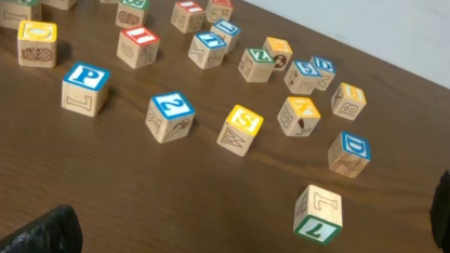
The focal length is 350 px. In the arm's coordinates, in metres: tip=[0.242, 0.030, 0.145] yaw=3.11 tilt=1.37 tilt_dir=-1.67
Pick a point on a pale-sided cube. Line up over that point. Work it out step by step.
Pale-sided cube: pixel (318, 216)
Going straight down, the gripper lands: below the image
Gap right in the image ≈ 0.100 m
Gap up in the image ≈ 0.108 m
Image right, in the arm's axes = (cos(yaw), sin(yaw)) = (cos(3.11), sin(3.11)) = (-1.000, 0.032)
Image up, in the arm's axes = (-sin(yaw), cos(yaw)) = (-0.032, -1.000)
Move = gap right · image right + gap up · image up = 0.100 · (-1.000, 0.032) + 0.108 · (-0.032, -1.000) = (-0.103, -0.105) m
New position = tip + move = (0.242, 0.030) + (-0.103, -0.105) = (0.139, -0.075) m
Distance to move = √((-0.103)² + (-0.105)²) = 0.147 m
Lined up before the move (within 0.02 m)? 0.147 ≥ 0.02, so no
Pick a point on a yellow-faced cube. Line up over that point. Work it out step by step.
Yellow-faced cube: pixel (243, 122)
Going straight down, the gripper lands: below the image
Gap right in the image ≈ 0.036 m
Gap up in the image ≈ 0.189 m
Image right, in the arm's axes = (cos(yaw), sin(yaw)) = (cos(3.11), sin(3.11)) = (-1.000, 0.032)
Image up, in the arm's axes = (-sin(yaw), cos(yaw)) = (-0.032, -1.000)
Move = gap right · image right + gap up · image up = 0.036 · (-1.000, 0.032) + 0.189 · (-0.032, -1.000) = (-0.042, -0.188) m
New position = tip + move = (0.242, 0.030) + (-0.042, -0.188) = (0.200, -0.158) m
Distance to move = √((-0.042)² + (-0.188)²) = 0.193 m
Lined up before the move (within 0.02 m)? 0.193 ≥ 0.02, so no
